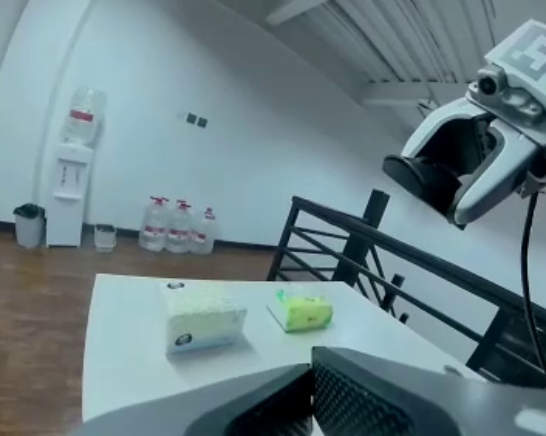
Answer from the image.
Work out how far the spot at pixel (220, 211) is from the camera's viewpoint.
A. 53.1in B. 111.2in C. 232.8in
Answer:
B
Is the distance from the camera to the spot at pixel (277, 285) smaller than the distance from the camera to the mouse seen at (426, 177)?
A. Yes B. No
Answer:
B
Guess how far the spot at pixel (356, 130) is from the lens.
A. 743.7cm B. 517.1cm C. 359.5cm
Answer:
C
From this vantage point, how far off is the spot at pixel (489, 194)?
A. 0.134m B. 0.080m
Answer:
A
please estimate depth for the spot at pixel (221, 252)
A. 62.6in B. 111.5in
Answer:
B
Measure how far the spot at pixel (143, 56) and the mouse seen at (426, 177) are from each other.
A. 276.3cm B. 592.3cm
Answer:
A
